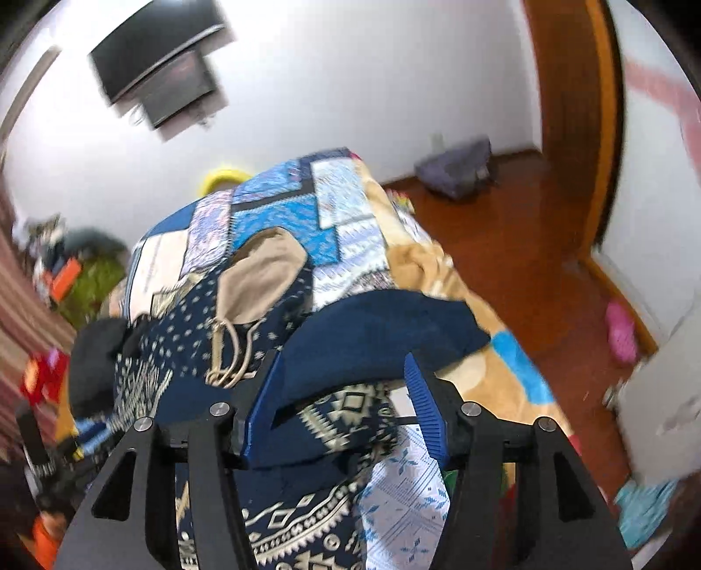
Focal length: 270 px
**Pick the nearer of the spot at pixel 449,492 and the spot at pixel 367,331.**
the spot at pixel 449,492

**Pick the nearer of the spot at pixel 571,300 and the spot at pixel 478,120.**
the spot at pixel 571,300

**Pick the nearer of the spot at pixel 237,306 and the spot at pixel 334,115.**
the spot at pixel 237,306

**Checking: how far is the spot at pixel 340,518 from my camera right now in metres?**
Depth: 0.134 meters.

